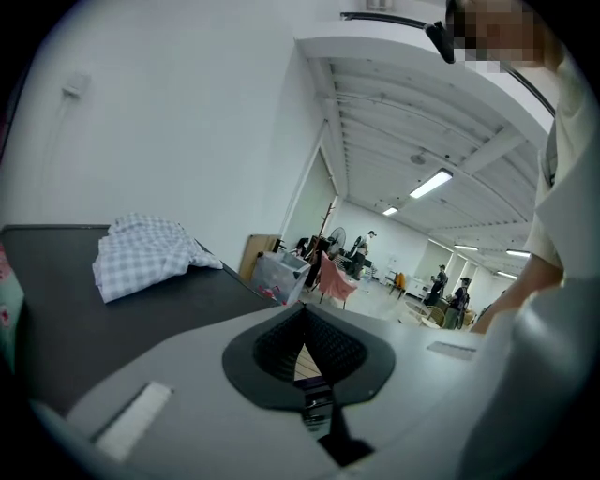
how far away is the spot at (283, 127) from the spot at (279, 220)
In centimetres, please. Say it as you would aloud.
One hundred centimetres.

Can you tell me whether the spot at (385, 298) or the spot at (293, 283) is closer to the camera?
The spot at (293, 283).

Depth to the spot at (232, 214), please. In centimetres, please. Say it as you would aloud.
Ninety-six centimetres.

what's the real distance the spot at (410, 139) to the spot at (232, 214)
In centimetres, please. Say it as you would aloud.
Two hundred twenty-eight centimetres.

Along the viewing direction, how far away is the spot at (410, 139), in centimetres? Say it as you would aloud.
One hundred thirty-seven centimetres.

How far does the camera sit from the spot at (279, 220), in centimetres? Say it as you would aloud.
One hundred sixty-nine centimetres.

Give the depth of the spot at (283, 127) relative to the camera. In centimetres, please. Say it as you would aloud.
One hundred two centimetres.

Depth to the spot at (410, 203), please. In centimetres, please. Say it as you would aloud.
Three hundred seventeen centimetres.

